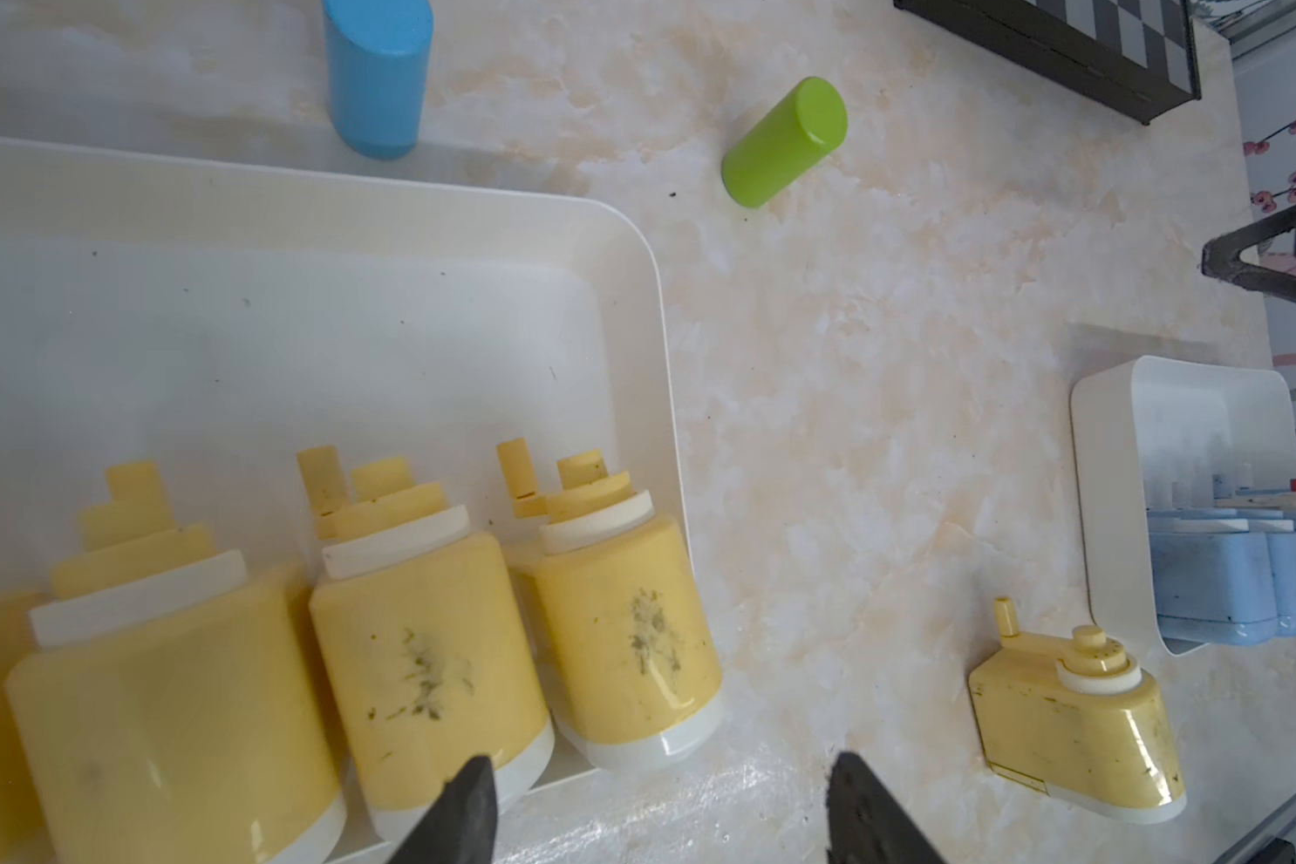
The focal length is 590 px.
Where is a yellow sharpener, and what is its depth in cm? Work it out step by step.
Position in the image: (1069, 704)
Opposite edges: (1057, 797), (1112, 639)
Size in the image = sqrt((1112 - 1057)^2 + (797 - 639)^2) = 167 px
True size ≈ 8.5 cm
Depth = focal length * true size / size in the image = 590 * 8.5 / 167 = 30.0 cm
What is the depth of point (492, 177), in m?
0.239
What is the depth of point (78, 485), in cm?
17.1
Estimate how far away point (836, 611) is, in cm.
30.4
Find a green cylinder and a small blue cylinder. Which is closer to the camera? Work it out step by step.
Green cylinder: pixel (795, 134), depth ≈ 25.0 cm
Small blue cylinder: pixel (377, 10), depth ≈ 17.0 cm
Compare the depths: 17.0 < 25.0
Answer: small blue cylinder
